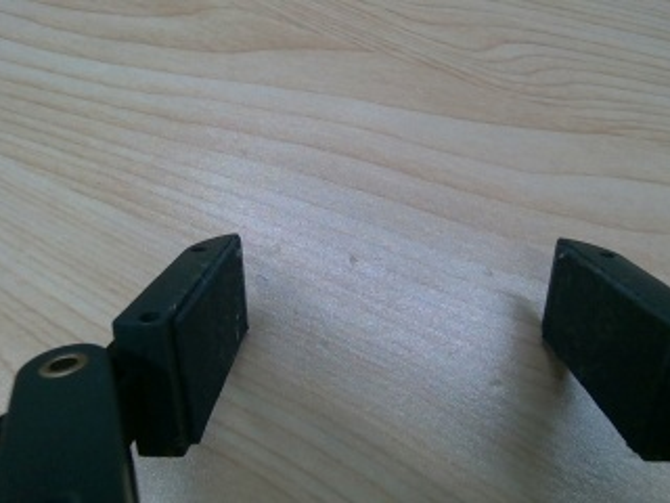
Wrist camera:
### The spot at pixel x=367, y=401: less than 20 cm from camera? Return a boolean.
true

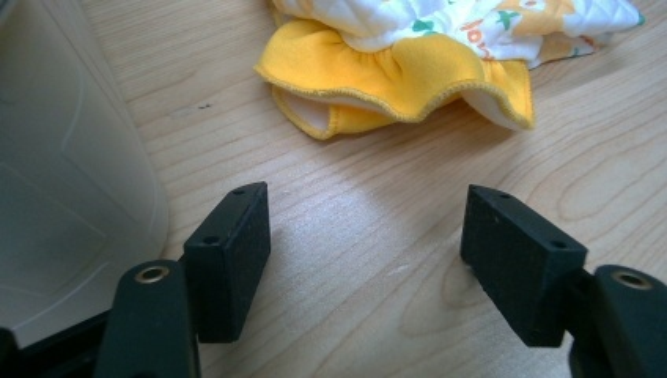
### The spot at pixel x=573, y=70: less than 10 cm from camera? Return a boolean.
false

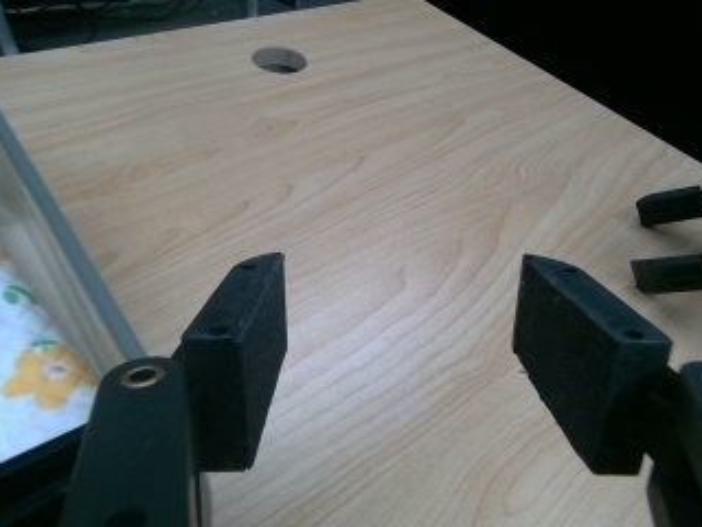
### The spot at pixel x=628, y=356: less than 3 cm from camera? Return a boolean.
false

